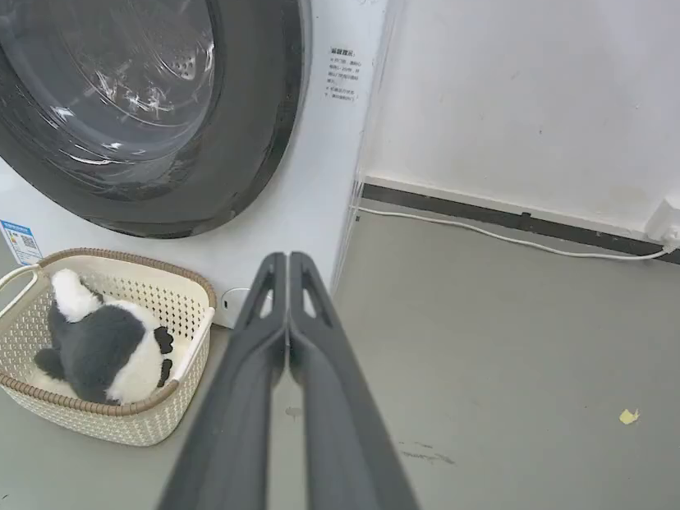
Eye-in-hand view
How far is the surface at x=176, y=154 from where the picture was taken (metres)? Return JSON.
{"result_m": 0.452}

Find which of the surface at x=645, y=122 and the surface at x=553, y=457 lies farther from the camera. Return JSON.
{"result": "surface at x=645, y=122"}

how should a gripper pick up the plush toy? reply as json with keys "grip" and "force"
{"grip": "close around the middle of its body from above", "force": "gentle, since it's soft and squishy"}

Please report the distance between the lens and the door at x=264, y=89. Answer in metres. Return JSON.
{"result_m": 0.358}

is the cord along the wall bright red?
no, it's white

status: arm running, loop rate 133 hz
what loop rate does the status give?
the loop rate is 133 hz.

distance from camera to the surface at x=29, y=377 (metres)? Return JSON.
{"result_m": 0.547}

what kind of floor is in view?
a smooth grey floor

